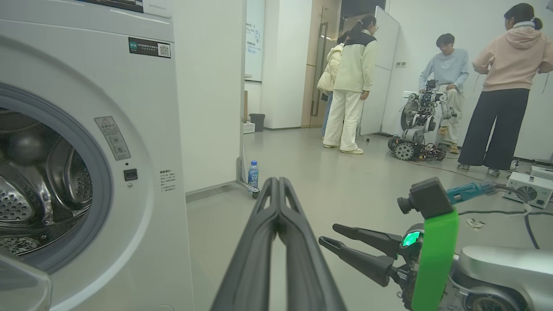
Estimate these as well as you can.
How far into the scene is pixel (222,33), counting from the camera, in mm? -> 1052 mm
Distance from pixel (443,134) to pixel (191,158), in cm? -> 303.7 cm
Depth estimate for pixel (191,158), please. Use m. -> 1.090 m
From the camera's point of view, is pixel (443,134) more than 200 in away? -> nope
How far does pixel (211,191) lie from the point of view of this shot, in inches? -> 53.1 in
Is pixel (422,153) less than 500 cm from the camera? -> yep
